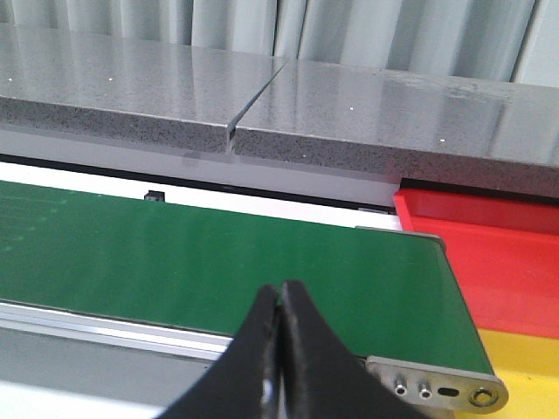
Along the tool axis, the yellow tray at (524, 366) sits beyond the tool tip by 17.4 cm.
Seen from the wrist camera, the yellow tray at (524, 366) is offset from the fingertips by 18.8 cm right.
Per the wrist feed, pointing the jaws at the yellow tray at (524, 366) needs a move down.
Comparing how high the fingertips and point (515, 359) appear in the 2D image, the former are higher.
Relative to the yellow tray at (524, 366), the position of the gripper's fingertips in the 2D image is higher.
